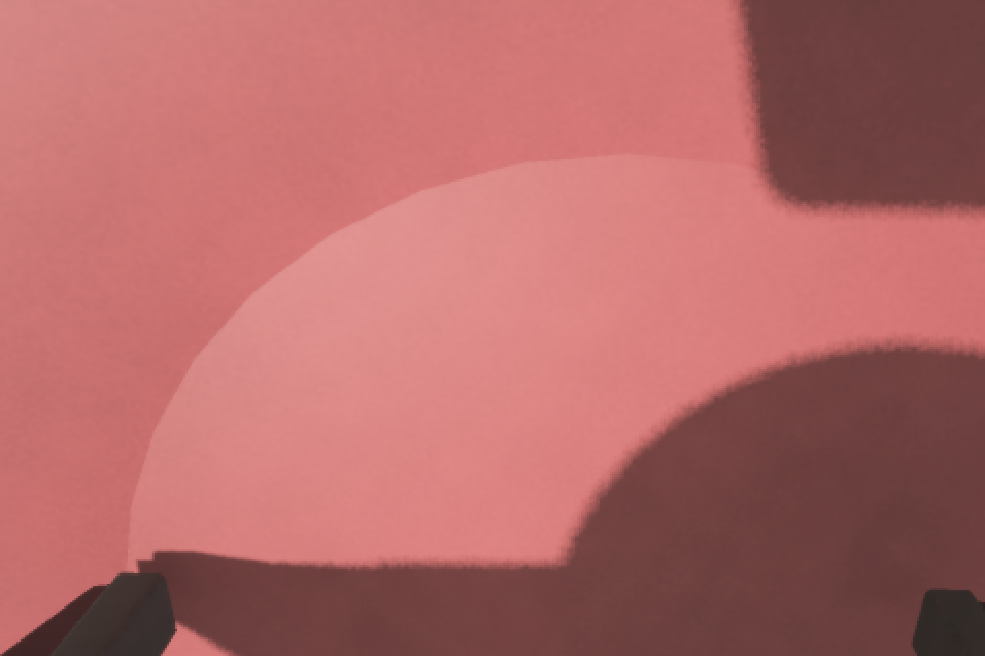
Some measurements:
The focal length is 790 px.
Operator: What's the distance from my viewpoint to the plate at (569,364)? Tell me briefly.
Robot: Close to 0.101 m.
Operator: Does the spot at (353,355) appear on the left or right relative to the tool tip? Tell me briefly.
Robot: The spot at (353,355)? left.
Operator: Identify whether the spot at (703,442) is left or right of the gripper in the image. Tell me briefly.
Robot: Going by the photo, right.
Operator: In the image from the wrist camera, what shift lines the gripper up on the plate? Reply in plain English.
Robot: 0.003 m to the right and 0.033 m up to line up with the plate.
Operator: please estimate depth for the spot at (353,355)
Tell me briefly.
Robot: Somewhere near 0.099 m.
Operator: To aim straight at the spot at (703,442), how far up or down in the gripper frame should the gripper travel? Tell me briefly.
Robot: 0.022 m up in the wrist view.
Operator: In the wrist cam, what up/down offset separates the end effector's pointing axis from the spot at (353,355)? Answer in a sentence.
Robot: Go 0.035 m up.
